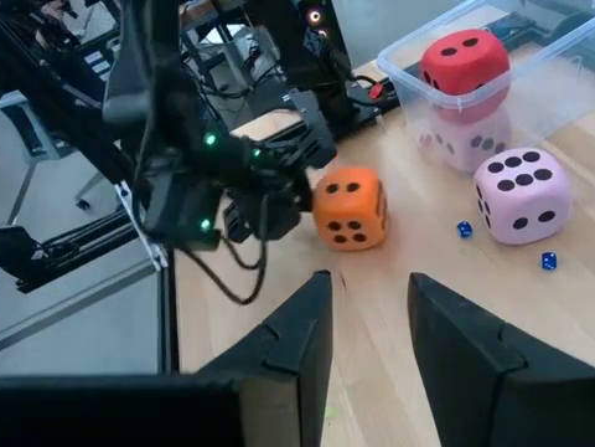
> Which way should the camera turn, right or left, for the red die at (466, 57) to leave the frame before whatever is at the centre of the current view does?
left
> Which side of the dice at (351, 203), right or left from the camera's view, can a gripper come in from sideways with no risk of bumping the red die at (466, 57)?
left
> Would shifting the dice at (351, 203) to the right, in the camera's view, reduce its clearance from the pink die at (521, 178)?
yes
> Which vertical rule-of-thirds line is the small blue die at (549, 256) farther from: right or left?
left
